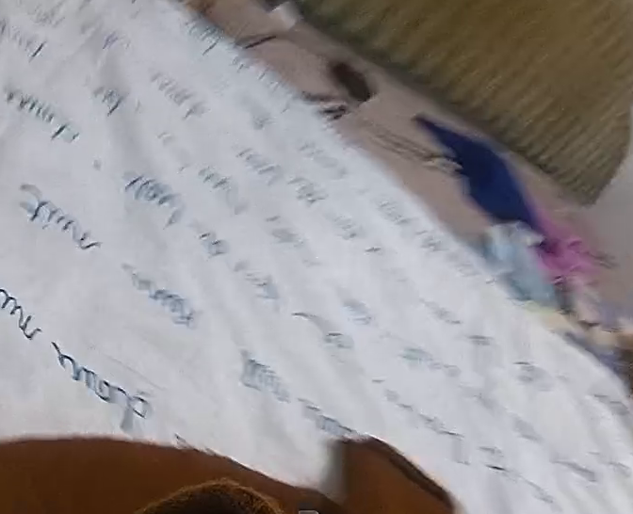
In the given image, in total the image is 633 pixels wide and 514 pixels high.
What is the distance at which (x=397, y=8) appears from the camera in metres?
1.266

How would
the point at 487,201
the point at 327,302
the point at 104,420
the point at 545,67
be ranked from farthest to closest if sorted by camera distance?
the point at 545,67
the point at 487,201
the point at 327,302
the point at 104,420

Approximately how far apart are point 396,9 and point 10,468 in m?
1.215

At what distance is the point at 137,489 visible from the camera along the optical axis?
23.6 centimetres

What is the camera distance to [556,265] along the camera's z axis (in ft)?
3.844

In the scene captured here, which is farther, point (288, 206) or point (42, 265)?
point (288, 206)

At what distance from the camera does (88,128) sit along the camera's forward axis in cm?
36.6

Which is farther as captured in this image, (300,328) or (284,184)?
(284,184)

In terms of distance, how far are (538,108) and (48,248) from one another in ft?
5.395

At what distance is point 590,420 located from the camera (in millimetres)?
619

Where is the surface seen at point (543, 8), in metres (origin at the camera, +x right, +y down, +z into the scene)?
(0.502, -0.563, 1.422)

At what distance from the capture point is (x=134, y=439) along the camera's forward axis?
256 millimetres

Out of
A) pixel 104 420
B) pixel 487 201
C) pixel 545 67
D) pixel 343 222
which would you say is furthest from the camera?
pixel 545 67

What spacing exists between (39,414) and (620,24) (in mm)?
1739

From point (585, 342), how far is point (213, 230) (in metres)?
0.867

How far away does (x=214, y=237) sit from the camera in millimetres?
386

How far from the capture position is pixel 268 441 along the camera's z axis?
314 millimetres

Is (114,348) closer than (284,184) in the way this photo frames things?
Yes

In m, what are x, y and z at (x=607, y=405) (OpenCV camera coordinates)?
(0.314, 0.150, 0.688)

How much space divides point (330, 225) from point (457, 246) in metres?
0.168

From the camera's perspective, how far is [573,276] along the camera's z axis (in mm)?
1163

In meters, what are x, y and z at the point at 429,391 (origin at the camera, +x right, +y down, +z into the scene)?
(0.075, 0.087, 0.447)

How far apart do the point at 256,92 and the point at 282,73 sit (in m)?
0.326
